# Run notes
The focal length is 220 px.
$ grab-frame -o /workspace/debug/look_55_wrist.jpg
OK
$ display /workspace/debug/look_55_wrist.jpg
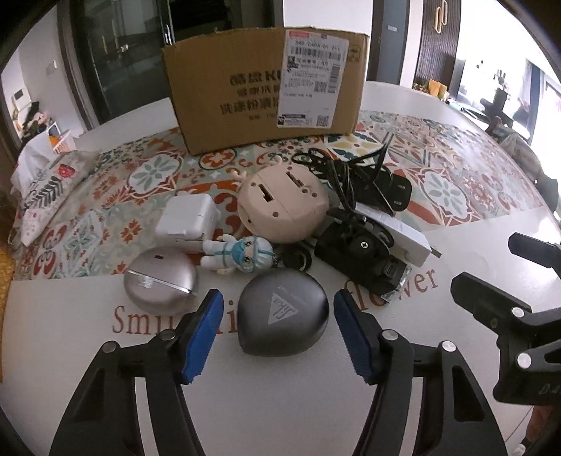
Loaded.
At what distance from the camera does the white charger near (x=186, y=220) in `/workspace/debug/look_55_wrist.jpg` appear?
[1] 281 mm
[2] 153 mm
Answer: 2
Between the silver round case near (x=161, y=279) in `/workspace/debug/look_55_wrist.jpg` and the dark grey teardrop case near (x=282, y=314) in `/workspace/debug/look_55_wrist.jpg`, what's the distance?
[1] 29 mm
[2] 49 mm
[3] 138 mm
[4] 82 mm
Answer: 4
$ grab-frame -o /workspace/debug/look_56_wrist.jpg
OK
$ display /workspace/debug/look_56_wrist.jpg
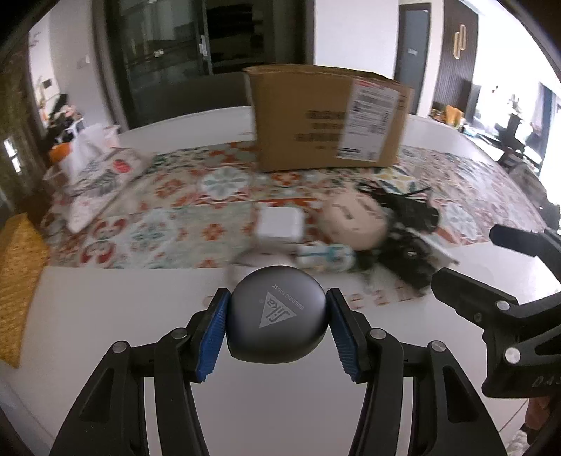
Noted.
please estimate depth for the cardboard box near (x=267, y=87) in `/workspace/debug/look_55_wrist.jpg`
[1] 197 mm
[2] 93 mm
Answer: 1
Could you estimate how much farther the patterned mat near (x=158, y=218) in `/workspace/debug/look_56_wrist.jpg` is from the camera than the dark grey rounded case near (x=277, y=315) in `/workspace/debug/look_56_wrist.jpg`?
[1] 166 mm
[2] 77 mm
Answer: 1
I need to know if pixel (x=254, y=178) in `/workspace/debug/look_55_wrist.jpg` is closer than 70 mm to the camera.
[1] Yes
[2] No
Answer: 2
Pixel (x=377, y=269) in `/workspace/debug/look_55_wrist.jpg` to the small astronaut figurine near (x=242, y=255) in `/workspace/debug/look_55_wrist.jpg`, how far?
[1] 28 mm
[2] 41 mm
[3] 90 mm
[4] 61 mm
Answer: 3
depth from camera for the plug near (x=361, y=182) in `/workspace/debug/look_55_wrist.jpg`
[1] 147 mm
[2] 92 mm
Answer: 1
